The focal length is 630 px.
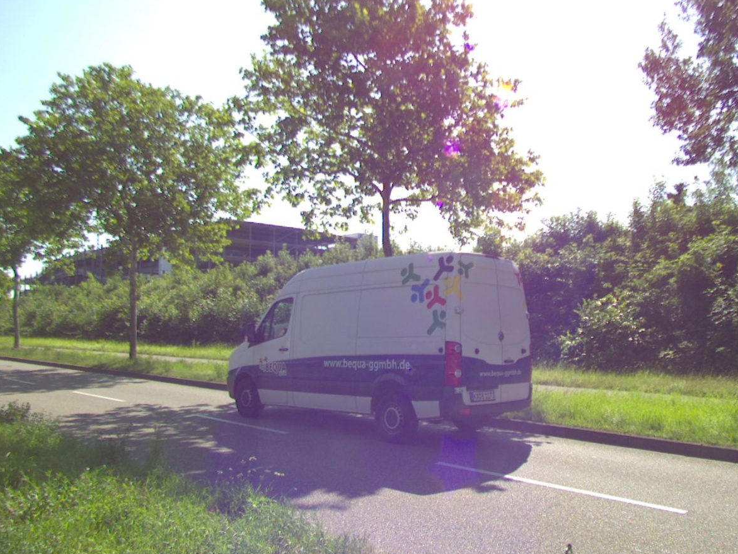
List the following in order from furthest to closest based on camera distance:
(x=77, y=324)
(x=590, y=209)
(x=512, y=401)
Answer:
(x=77, y=324), (x=590, y=209), (x=512, y=401)

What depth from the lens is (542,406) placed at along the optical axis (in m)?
7.64

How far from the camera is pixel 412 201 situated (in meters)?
16.1

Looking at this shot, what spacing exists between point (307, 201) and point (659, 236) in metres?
16.8

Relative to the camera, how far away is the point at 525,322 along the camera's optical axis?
7.60 meters

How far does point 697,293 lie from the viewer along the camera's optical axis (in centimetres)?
2204

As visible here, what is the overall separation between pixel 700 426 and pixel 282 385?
21.1 ft

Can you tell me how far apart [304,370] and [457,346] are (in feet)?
10.1

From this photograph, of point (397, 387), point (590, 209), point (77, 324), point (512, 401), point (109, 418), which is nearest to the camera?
point (512, 401)

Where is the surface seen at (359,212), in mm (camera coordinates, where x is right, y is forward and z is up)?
(-255, 18588, 1820)

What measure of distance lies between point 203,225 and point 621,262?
18313mm

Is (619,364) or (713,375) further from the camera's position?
(619,364)

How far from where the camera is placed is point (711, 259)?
22204 mm

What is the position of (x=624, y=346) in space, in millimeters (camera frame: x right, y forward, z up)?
(8892, 21260, -2328)

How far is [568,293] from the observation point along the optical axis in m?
8.42

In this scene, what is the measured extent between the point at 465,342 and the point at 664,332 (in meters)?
16.6

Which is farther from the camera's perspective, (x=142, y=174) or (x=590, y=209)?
(x=590, y=209)

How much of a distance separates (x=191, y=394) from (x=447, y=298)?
9985mm

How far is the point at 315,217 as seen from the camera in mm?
17383

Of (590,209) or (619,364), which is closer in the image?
(619,364)

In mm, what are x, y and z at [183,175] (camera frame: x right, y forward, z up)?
(-7879, 27674, 4158)

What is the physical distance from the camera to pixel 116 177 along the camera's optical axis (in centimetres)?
2725

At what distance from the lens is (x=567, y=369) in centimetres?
824
